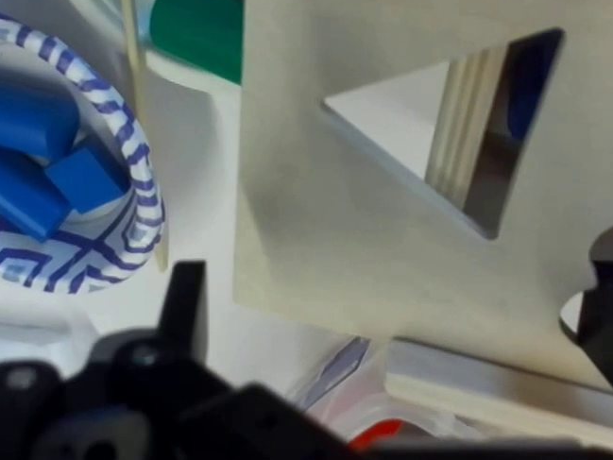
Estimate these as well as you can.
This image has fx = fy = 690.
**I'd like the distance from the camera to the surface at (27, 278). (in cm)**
35.0 cm

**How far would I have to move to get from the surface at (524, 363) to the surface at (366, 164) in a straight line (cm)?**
6.8 cm

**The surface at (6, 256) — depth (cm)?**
35.2 cm

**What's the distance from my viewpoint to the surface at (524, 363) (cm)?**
18.5 cm

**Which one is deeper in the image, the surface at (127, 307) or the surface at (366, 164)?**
the surface at (127, 307)

